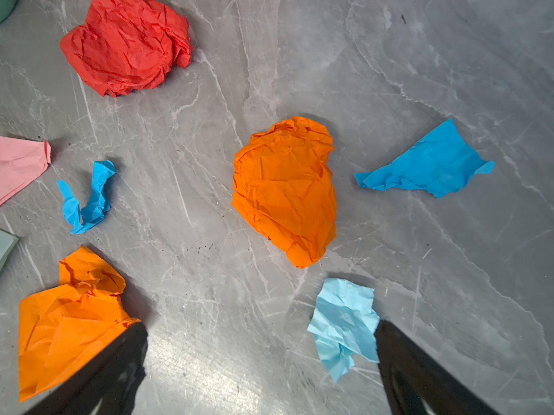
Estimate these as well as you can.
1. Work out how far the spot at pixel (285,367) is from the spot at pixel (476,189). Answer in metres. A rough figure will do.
~0.22m
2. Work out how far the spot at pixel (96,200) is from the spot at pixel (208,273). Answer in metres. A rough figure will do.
~0.13m
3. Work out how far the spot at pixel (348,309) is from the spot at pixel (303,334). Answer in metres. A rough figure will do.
~0.04m
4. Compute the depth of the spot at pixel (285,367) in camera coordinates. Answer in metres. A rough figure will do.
~0.20m
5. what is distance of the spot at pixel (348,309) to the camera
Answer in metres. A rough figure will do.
~0.20m
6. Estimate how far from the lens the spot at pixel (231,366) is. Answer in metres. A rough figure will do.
~0.20m
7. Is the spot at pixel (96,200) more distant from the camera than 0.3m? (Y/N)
N
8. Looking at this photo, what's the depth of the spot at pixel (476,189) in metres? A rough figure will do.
~0.22m
